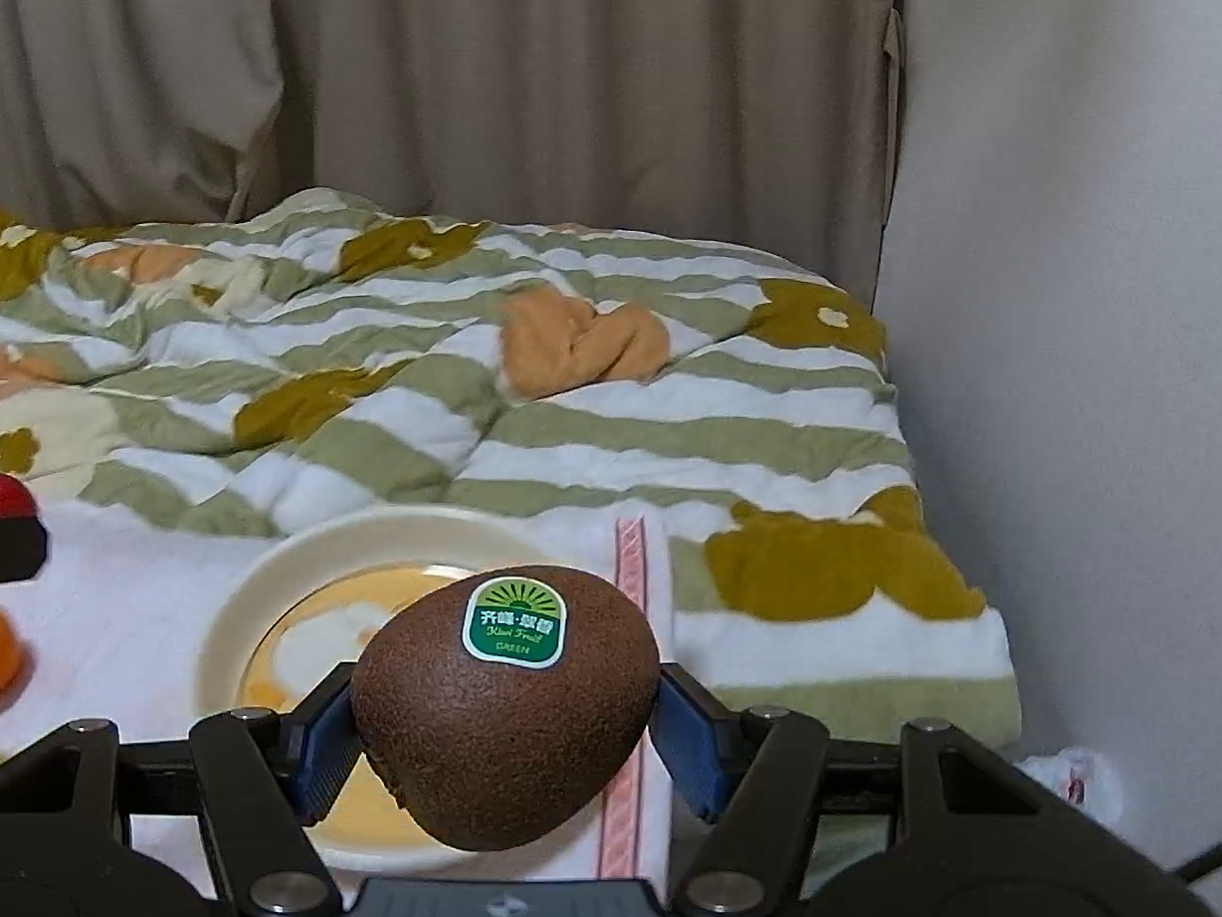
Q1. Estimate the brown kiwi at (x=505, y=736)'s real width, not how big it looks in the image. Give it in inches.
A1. About 2.2 in.

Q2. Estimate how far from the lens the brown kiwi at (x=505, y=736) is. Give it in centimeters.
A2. Roughly 11.3 cm from the viewpoint.

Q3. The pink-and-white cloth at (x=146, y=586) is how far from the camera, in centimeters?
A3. About 40.6 cm.

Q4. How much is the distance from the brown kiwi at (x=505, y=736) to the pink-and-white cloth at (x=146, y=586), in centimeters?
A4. My estimate is 36.2 cm.

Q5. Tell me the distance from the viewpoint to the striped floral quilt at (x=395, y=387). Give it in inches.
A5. I'd say 31.6 in.

